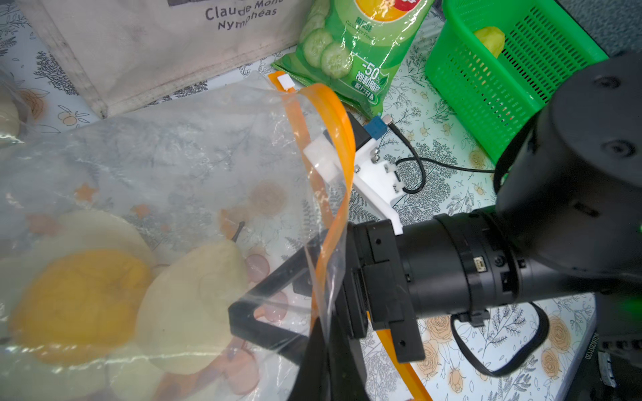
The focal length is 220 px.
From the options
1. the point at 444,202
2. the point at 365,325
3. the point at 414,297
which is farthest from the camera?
the point at 444,202

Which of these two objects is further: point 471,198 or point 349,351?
point 471,198

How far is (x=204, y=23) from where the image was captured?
0.742 ft

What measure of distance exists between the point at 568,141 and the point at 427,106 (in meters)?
0.33

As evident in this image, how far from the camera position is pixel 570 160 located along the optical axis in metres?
0.07

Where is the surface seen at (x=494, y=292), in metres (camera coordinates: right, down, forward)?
(0.088, 0.046, 0.117)

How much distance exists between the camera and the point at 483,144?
0.36 meters

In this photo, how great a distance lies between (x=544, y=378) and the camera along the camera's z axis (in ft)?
0.89

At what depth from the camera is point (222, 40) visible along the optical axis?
0.26m

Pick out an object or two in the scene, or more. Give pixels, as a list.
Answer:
- zip-top bag (167, 156)
- orange zip strip (337, 138)

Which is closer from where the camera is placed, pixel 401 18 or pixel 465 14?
pixel 401 18

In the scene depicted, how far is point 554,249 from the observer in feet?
0.30

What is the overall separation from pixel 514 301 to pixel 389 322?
69 millimetres

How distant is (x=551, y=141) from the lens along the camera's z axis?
77 millimetres

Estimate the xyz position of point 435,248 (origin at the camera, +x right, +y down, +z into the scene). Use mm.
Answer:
(62, 26, 126)

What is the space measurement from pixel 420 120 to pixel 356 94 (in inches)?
5.17

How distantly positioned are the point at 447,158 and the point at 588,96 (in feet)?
0.94

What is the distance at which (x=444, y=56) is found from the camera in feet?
1.10
